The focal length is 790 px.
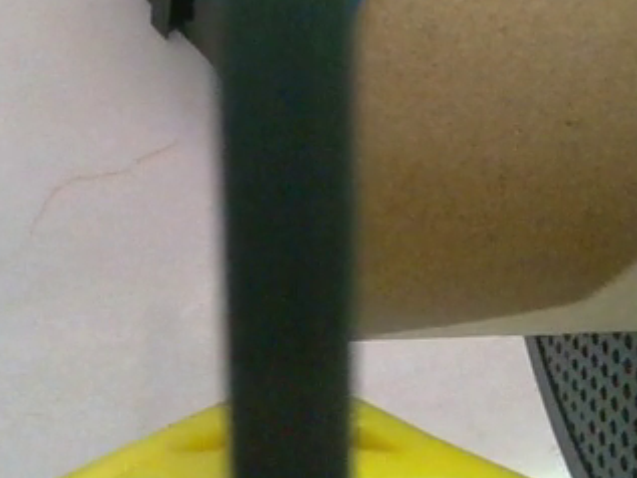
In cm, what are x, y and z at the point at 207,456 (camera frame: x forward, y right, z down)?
(8.0, -1.1, 2.1)

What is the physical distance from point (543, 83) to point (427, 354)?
1.152ft

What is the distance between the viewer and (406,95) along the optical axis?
0.085 m

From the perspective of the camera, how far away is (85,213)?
406 millimetres

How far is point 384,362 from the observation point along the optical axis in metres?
0.420

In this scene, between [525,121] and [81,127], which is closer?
[525,121]

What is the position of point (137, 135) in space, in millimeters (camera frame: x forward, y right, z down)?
(423, -99, -56)

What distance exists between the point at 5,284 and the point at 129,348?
7.0 centimetres

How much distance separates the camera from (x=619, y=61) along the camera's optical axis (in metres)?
0.084

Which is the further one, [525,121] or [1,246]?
[1,246]

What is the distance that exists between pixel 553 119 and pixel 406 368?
34.5 centimetres

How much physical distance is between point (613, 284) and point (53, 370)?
1.089 ft

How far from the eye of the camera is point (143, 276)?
404 millimetres

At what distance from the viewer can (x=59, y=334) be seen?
388 millimetres

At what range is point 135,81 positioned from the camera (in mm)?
432

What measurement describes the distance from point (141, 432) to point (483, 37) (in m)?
0.338

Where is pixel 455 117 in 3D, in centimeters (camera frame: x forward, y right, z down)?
(8.6, 1.5, -1.3)

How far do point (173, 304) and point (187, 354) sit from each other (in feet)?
0.086

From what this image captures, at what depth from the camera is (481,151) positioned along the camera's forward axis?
0.288ft

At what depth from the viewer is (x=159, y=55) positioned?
439 mm
